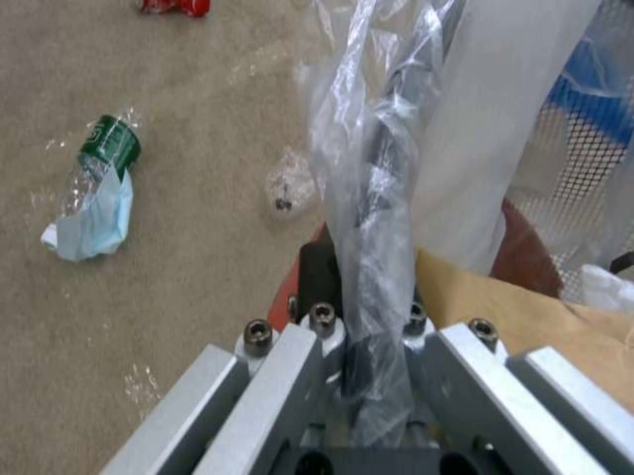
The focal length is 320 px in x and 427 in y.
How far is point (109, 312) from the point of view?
1.359 feet

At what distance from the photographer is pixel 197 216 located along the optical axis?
498 mm

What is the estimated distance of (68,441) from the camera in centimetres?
35.7

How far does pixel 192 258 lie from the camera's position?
47.2 cm

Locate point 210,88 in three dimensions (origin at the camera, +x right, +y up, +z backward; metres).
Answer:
(-0.195, 0.206, -0.596)

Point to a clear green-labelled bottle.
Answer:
(105, 149)

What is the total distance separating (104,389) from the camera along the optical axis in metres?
0.38

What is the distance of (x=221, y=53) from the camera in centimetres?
63.7

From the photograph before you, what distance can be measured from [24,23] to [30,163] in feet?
0.71

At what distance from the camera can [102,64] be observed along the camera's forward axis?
0.54 m

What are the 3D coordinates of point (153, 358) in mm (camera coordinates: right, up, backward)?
(-208, -116, -412)

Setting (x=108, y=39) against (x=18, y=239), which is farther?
(x=108, y=39)

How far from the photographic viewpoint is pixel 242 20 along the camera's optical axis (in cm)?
69.0

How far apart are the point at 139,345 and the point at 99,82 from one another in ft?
1.13

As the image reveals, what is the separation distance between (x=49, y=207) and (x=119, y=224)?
111 millimetres

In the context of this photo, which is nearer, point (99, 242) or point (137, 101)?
point (99, 242)

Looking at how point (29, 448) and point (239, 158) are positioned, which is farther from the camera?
point (239, 158)

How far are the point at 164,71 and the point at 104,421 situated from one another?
0.44m
